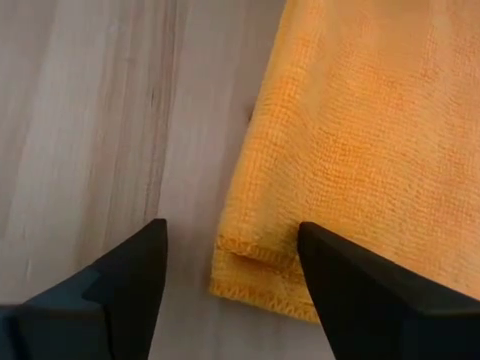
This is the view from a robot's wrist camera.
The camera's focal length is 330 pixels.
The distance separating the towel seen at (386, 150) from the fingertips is 66 mm.
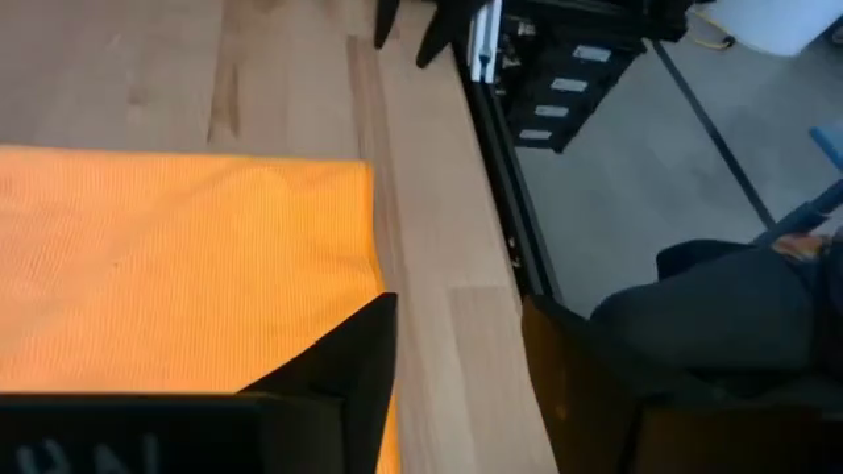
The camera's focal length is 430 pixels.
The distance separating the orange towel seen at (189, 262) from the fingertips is 177 mm.
